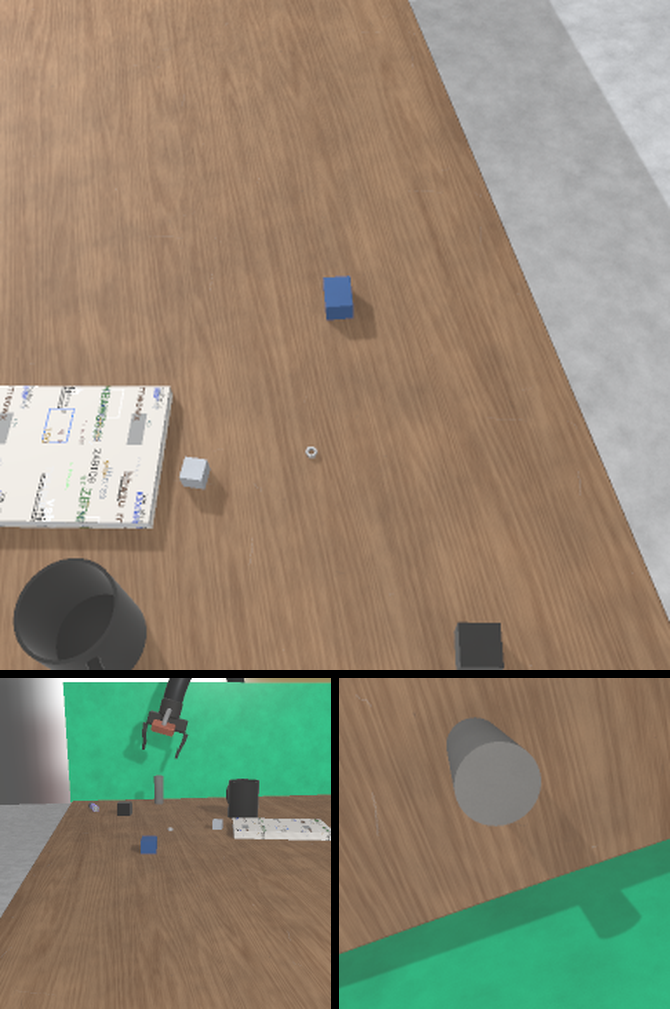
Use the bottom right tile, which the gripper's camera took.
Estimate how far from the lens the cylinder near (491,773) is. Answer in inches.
The depth is 5.3 inches.

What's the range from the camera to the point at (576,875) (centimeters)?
Approximately 32.9 centimeters.

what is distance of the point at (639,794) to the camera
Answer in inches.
Looks like 9.4 inches.

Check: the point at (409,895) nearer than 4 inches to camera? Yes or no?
no

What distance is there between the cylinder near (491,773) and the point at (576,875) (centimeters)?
Close to 21.1 centimeters.

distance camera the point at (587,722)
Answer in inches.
I'd say 8.6 inches.

